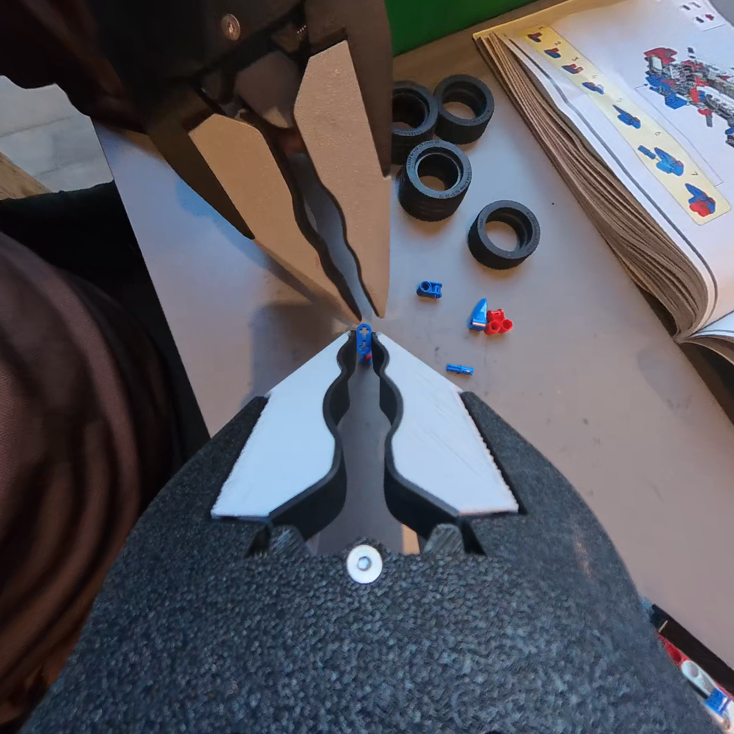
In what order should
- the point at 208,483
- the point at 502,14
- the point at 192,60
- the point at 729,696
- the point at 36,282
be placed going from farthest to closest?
the point at 502,14, the point at 36,282, the point at 729,696, the point at 192,60, the point at 208,483

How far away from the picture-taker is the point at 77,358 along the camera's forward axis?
0.653 ft

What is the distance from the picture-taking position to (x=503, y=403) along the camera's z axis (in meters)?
0.192

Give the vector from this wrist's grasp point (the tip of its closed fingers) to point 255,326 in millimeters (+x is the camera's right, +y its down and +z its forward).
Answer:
(-68, -11, 37)

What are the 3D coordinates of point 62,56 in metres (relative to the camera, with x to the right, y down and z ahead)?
(-0.172, -0.175, 0.174)

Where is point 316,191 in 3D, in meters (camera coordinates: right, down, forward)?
(-0.034, -0.118, 0.207)

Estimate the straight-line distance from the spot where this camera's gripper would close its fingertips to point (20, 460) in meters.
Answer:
0.188

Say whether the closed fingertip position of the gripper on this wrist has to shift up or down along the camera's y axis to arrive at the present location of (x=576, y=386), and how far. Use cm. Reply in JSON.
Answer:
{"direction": "down", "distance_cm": 2.7}

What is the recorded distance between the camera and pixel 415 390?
9.8 cm

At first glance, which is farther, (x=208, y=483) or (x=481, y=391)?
(x=481, y=391)

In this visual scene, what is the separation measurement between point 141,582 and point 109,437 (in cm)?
20.4

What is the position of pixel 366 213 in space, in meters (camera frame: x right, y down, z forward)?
(0.000, -0.063, 0.127)

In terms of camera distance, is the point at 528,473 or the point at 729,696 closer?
the point at 528,473

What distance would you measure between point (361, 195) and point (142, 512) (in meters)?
0.262

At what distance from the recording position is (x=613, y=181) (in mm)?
196

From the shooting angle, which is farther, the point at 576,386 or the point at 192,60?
the point at 576,386

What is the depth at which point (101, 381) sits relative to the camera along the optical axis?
0.687 ft

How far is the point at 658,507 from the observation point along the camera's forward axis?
0.617 ft

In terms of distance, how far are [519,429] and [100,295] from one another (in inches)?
13.86

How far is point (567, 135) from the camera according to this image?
21.0 cm

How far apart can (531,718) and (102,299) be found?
35.3cm

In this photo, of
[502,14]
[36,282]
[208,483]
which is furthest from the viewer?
[502,14]

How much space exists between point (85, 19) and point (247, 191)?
0.491 ft

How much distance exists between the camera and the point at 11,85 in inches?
36.17

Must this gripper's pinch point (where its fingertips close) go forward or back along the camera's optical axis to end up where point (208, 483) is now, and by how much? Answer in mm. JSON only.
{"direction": "back", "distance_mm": 84}

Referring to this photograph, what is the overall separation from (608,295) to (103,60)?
33.9 centimetres

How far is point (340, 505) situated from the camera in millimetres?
76
